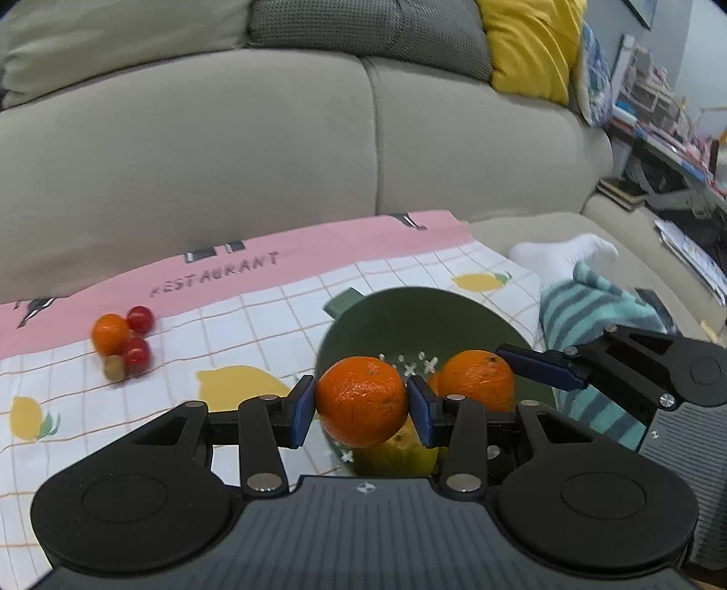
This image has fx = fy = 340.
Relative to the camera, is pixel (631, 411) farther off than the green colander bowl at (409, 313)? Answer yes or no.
no
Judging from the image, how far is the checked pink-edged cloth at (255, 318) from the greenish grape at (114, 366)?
approximately 15.6 centimetres
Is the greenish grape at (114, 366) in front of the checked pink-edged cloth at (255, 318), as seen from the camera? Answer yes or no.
yes
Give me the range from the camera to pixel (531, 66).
approximately 54.2 centimetres
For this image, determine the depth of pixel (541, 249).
approximately 49.1 centimetres
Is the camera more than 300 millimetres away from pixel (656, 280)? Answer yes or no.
yes
